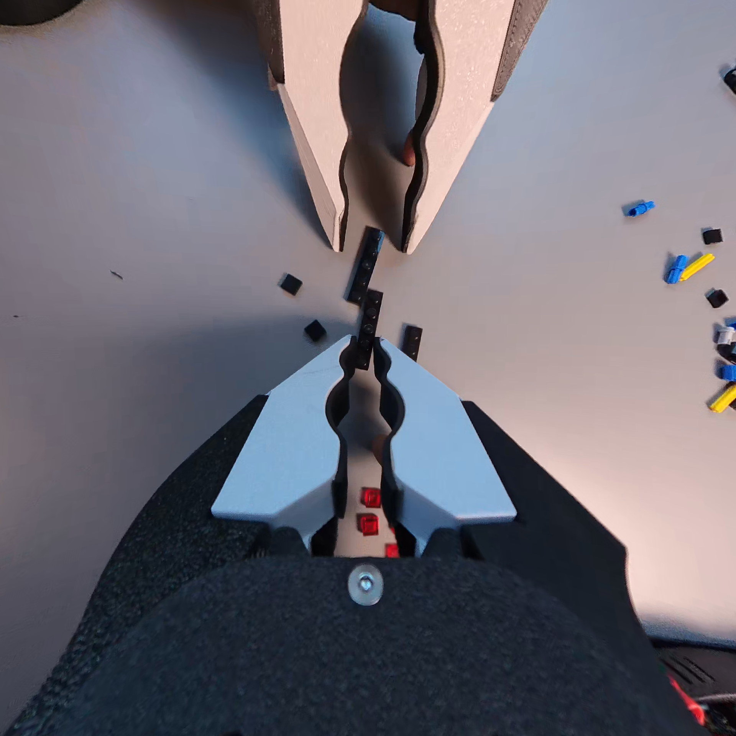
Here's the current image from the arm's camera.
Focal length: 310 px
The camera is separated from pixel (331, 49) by 10 centimetres.
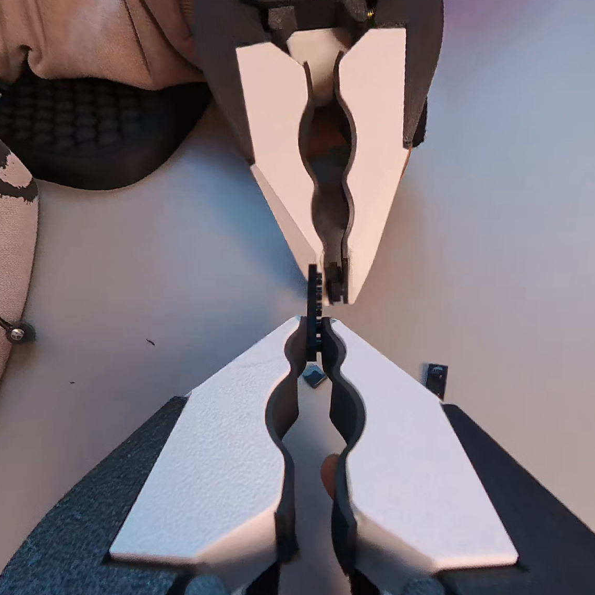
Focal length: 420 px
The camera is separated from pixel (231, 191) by 27 centimetres.
